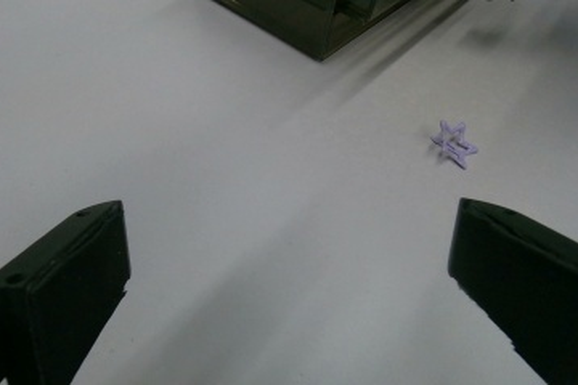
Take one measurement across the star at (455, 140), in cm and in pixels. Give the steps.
Actual size ~ 2.3 cm
Opposite edges: (440, 130), (474, 153)
Size in pixels = sqrt((474 - 440)**2 + (153 - 130)**2) = 41 px
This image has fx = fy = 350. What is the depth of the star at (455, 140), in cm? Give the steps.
Distance from the camera = focal length * actual size / size in pixels = 350 * 2.3 / 41 = 19.6 cm
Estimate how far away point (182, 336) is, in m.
0.137
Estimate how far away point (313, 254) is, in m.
0.160
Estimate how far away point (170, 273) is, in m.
0.151
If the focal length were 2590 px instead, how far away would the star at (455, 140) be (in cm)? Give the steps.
Distance from the camera = focal length * actual size / size in pixels = 2590 * 2.3 / 41 = 145.3 cm
